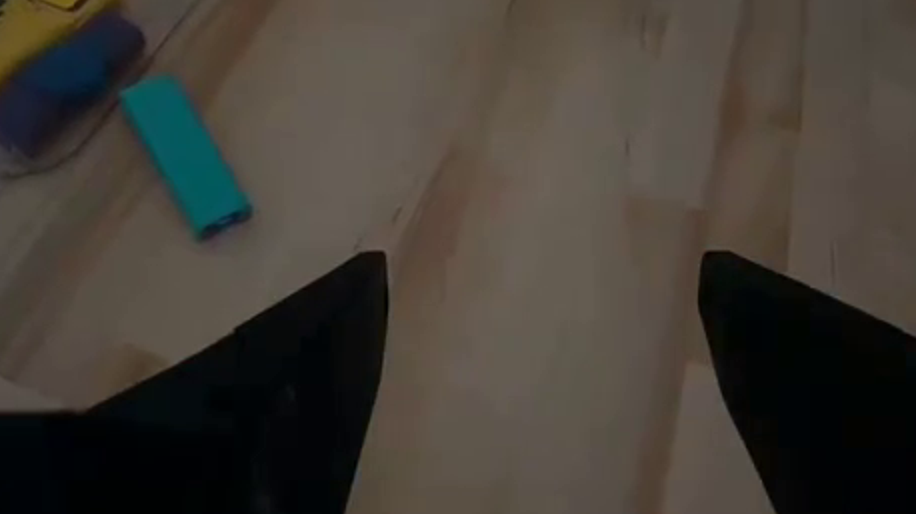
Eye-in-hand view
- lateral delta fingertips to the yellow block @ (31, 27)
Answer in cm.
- left: 21.3 centimeters
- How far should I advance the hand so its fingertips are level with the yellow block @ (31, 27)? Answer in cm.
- approximately 18.8 centimeters
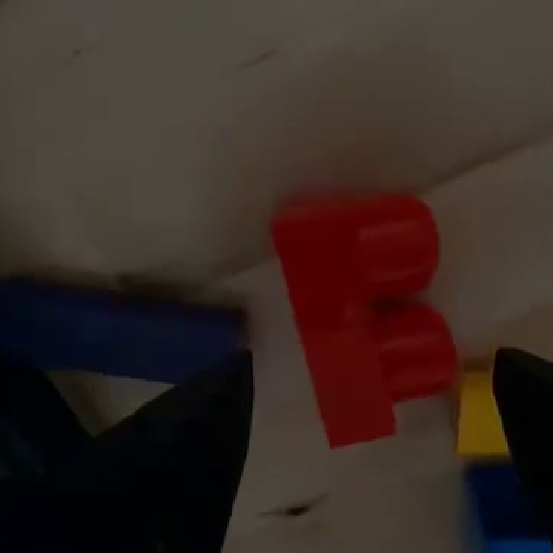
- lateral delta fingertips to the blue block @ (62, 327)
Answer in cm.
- left: 9.3 centimeters
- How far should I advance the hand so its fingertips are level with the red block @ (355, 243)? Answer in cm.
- approximately 2.5 centimeters
